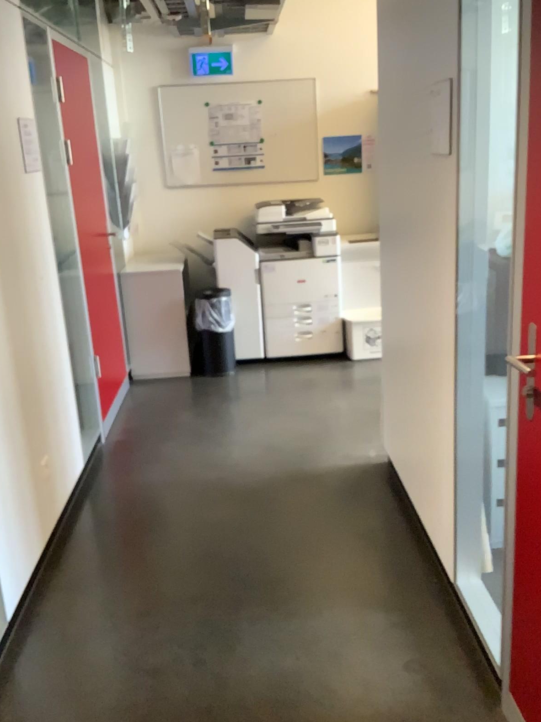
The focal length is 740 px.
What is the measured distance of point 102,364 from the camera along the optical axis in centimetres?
419

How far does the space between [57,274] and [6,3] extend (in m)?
1.10

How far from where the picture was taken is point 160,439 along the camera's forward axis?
4.10 m

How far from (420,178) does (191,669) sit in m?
1.84

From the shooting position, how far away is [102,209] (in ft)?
14.5

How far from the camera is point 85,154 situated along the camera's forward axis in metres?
4.18

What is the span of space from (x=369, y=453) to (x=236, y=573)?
1.22m

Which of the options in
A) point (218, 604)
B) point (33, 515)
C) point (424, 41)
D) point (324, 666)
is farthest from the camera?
point (33, 515)

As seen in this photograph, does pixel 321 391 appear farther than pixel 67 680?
Yes

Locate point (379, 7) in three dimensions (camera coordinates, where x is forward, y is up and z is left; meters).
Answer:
(2.57, 1.25, -0.39)

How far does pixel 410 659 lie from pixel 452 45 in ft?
6.12

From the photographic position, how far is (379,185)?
280cm

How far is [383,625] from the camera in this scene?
2437 mm

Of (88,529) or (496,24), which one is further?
(88,529)

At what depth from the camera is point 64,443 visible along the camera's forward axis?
319 centimetres

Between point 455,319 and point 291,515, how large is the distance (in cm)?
132

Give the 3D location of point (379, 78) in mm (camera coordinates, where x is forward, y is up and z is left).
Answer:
(2646, 1022, -398)

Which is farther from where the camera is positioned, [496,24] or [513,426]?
[496,24]

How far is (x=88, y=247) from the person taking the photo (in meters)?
4.12

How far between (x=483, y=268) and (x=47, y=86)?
2190 millimetres

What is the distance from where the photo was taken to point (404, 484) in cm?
323

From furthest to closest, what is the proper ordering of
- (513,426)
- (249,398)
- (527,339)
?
(249,398) > (513,426) > (527,339)

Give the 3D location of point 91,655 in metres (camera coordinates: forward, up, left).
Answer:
(2.39, -0.94, 0.57)
